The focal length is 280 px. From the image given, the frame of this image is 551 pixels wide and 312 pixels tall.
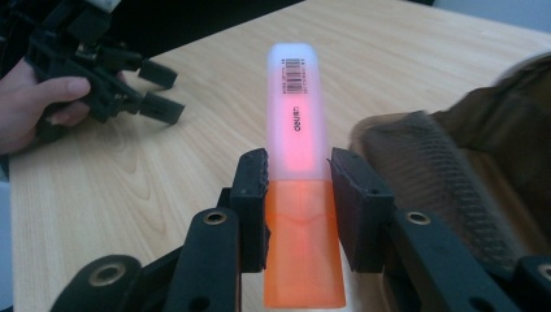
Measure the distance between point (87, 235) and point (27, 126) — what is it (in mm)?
131

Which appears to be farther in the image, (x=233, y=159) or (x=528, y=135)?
(x=233, y=159)

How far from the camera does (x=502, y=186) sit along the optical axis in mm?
194

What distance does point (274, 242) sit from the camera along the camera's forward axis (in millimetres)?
86

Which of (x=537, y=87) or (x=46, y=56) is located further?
(x=46, y=56)

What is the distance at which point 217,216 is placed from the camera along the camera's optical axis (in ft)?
0.24

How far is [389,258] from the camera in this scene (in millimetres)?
75

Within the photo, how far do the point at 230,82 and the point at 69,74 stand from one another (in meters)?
0.17

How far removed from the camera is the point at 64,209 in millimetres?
236

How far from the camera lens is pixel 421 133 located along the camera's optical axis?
6.87 inches

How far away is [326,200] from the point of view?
94 mm

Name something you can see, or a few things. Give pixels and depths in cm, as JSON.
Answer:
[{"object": "orange highlighter", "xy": [298, 195], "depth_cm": 9.4}]

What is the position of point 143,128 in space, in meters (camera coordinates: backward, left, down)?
(-0.306, 0.142, -0.031)

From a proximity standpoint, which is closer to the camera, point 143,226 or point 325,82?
point 143,226

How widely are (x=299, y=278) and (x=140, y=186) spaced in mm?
206

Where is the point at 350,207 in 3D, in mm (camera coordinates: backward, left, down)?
(-82, -22, 15)

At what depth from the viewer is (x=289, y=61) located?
0.16 meters

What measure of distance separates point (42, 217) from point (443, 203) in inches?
11.58
